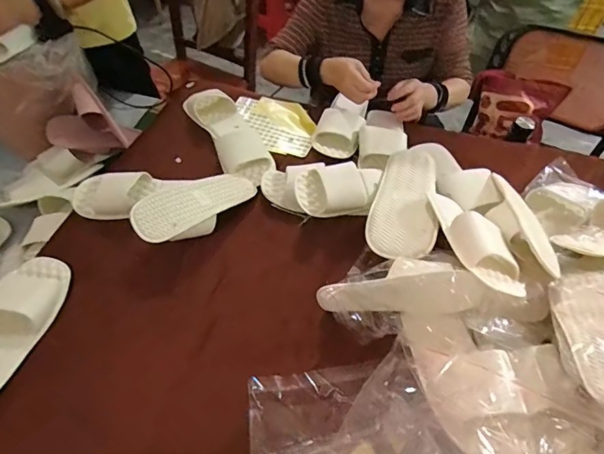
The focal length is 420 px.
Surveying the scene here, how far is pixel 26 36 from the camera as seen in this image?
0.916 metres

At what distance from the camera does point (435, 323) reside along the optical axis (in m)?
0.587

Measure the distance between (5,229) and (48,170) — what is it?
0.478 ft

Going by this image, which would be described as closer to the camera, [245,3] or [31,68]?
[31,68]

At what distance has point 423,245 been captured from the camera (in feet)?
2.143

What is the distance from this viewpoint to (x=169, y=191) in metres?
0.728

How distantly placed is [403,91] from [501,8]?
1.496 meters

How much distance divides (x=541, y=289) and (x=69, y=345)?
69.8cm

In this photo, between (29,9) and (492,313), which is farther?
(29,9)

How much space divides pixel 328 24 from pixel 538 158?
578 millimetres

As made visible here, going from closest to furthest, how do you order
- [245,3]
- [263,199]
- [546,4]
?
[263,199]
[245,3]
[546,4]

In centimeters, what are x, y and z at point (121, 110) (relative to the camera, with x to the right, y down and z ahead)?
(-46.7, -30.1, 108.1)

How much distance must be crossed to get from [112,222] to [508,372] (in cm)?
64.2

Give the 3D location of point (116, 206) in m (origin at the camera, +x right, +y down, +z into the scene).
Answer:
(-0.335, -0.036, 0.757)

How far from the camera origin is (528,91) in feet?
4.095

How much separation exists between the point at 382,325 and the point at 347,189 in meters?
0.253

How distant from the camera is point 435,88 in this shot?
1.000m

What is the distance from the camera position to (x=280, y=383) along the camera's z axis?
58.2 centimetres

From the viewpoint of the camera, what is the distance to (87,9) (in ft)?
3.150

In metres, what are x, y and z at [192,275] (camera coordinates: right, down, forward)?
(-0.179, 0.079, 0.685)

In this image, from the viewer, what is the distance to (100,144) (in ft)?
3.259

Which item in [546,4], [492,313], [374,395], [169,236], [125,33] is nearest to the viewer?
[374,395]
